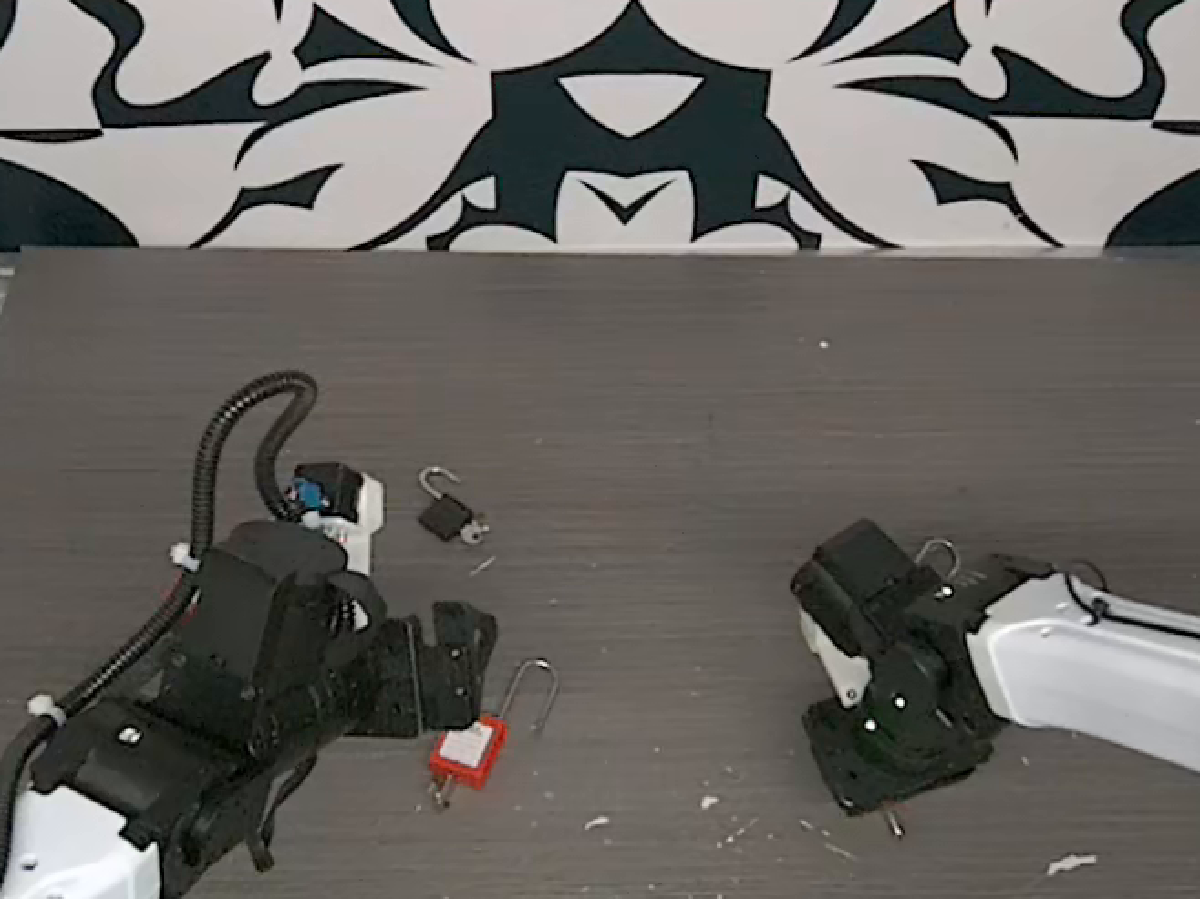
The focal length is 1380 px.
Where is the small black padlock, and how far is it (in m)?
(445, 515), 1.066 m
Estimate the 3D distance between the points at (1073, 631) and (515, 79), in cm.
70.1
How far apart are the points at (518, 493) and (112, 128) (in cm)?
48.2
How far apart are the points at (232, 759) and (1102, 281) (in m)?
0.97
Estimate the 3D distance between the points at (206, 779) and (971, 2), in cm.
85.3
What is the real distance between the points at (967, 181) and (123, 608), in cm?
87.9
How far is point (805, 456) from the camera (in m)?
1.16
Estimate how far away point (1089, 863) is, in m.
0.89
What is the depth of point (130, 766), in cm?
57.7
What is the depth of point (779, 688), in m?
0.98
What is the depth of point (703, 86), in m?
1.16
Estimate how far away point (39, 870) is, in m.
0.53
